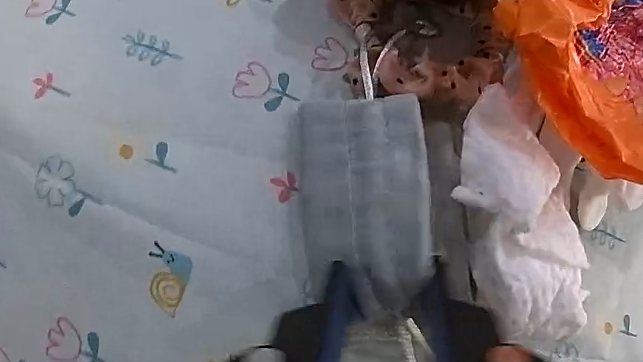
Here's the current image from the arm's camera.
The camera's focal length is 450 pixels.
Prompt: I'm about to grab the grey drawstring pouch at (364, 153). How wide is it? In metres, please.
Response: around 0.039 m

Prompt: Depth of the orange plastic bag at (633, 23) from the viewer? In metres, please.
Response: around 0.164 m

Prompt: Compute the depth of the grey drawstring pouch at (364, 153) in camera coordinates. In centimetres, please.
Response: around 13.8 cm

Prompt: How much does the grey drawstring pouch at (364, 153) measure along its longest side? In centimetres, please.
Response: around 6.7 cm

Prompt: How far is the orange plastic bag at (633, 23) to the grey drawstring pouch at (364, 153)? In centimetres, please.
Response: around 12.6 cm

